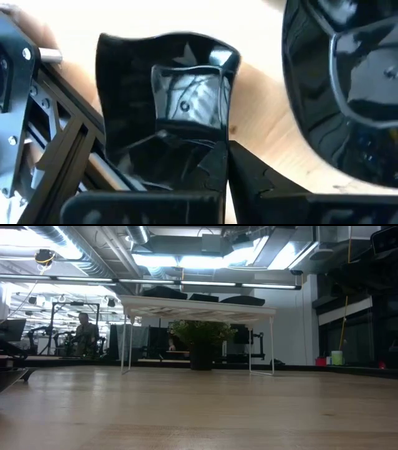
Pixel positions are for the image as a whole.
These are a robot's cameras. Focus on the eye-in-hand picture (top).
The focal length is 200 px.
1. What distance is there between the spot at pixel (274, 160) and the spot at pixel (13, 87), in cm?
24.6 cm
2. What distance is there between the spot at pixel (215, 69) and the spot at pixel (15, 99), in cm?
21.2 cm
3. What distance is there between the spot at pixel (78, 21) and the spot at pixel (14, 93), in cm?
10.0 cm
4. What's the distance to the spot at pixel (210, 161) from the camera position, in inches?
3.1 in
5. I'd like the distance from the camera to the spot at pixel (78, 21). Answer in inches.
7.0 in
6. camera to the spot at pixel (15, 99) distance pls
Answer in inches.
7.8 in
